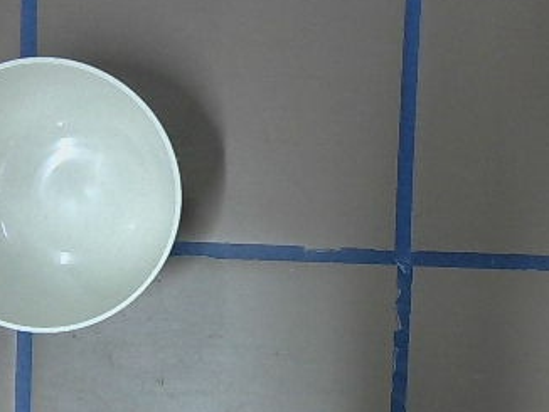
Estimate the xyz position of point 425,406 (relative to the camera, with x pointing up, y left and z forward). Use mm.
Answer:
(-129, -97, 494)

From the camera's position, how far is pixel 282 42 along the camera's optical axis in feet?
1.627

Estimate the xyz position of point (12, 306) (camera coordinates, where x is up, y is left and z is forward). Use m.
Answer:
(-0.058, 0.151, 0.452)

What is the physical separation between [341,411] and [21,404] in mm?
207

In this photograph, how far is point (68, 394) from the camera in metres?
0.505

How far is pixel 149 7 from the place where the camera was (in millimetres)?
500

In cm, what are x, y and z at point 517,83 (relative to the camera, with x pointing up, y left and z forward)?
(7.7, -15.3, 49.0)

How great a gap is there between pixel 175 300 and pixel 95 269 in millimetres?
54

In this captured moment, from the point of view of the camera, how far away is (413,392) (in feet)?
1.622

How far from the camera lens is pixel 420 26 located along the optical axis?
0.492 m

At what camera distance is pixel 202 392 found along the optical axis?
1.642 feet

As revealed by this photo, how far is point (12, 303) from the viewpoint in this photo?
1.490ft

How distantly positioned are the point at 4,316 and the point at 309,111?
0.219m

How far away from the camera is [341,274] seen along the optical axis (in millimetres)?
496

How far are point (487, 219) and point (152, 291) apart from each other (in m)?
0.219

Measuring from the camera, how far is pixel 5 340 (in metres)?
0.507

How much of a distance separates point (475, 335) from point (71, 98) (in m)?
0.288

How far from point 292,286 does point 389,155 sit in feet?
0.341
